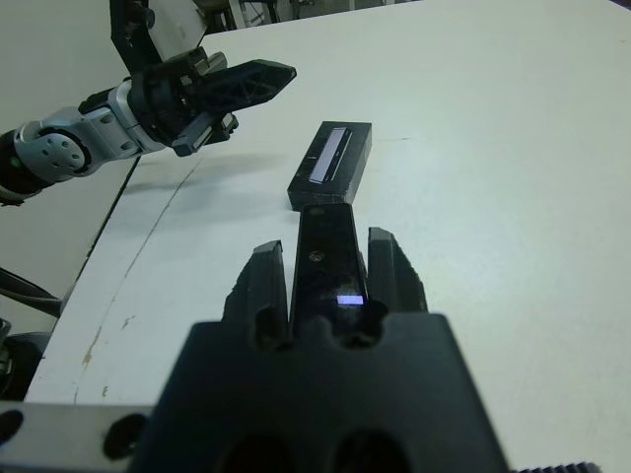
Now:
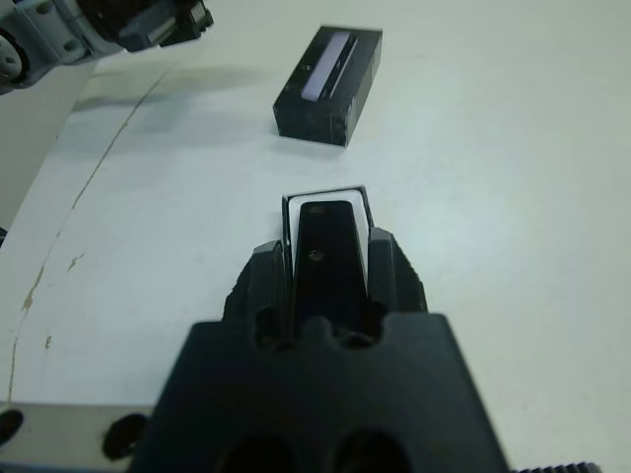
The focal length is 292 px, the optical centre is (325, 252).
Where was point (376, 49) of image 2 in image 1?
[367, 138]
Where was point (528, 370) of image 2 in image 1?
[509, 401]
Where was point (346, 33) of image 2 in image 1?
[343, 128]
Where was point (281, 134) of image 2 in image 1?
[294, 209]
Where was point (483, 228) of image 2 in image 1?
[463, 280]
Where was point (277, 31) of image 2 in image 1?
[288, 123]
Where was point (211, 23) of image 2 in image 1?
[237, 125]
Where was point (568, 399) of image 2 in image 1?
[544, 426]
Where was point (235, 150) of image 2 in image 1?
[256, 223]
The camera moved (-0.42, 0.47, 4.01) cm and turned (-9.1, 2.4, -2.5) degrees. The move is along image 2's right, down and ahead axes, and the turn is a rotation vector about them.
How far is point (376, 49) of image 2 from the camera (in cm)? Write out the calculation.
Same point in image 1: (367, 138)
Lens distortion: small
Without the rotation = (367, 138) rotated by (9.1, -2.4, 2.5) degrees = (364, 83)
Parallax in y = 83 − 49 = 34 px
Pixels from centre = 83 − 252 = -169 px
Depth = (focal length × move down − pixels from centre × move ahead) / parallax = (292 × 0.47 − (-169) × 4.01) / 34 = (137.24 − (-677.69)) / 34 = 814.93 / 34 = 24.0 cm
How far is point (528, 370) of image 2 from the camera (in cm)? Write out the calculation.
Same point in image 1: (509, 401)
Lens distortion: small
Without the rotation = (509, 401) rotated by (9.1, -2.4, 2.5) degrees = (476, 351)
Parallax in x = 476 − 528 = -52 px
Pixels from centre = 476 − 325 = 151 px
Depth = (focal length × move right − pixels from centre × move ahead) / parallax = (292 × (-0.42) − 151 × 4.01) / (-52) = (-122.64 − 605.51) / (-52) = -728.15 / (-52) = 14.0 cm
